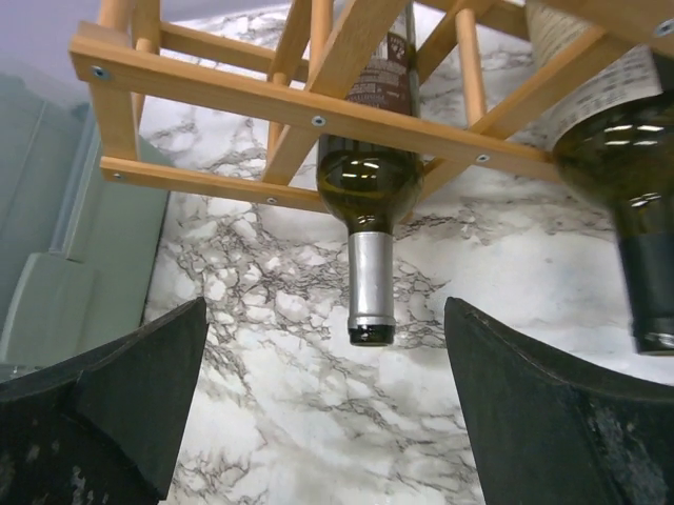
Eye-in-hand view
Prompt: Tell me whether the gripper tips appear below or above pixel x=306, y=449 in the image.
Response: Above

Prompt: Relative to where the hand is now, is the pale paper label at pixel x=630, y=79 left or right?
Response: Right

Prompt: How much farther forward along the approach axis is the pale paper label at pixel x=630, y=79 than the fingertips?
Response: 11 cm

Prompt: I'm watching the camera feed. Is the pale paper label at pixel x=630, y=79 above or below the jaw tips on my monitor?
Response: Above

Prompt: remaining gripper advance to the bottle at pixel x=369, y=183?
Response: 12 cm

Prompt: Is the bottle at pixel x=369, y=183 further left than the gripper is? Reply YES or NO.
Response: NO

